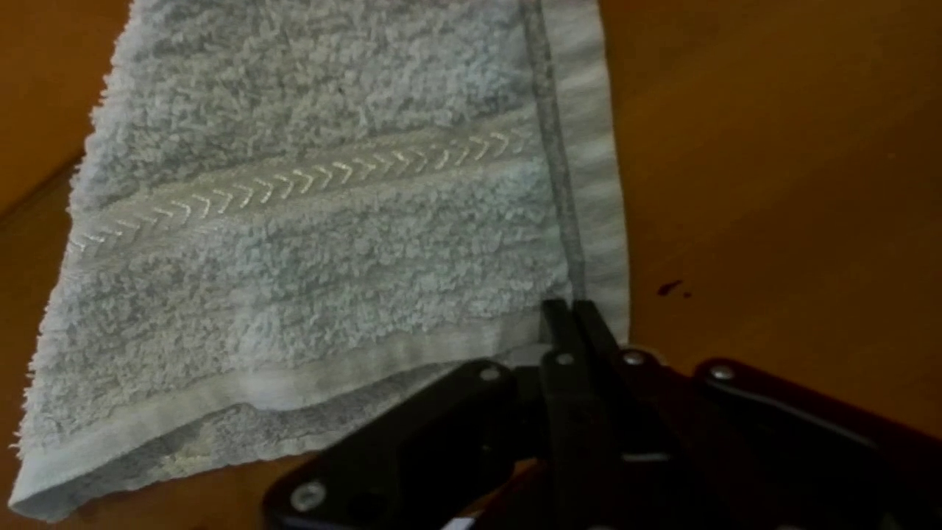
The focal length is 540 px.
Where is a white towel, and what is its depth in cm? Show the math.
Location: (317, 243)
Edges: (63, 261), (627, 261)
Size in pixels = 627 - 63 = 564 px
Physical size: about 17.0 cm
Depth = focal length * physical size / size in pixels = 540 * 17.0 / 564 = 16.3 cm
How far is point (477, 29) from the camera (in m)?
0.14
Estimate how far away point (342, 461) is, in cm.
9.3
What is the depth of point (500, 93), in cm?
15.1
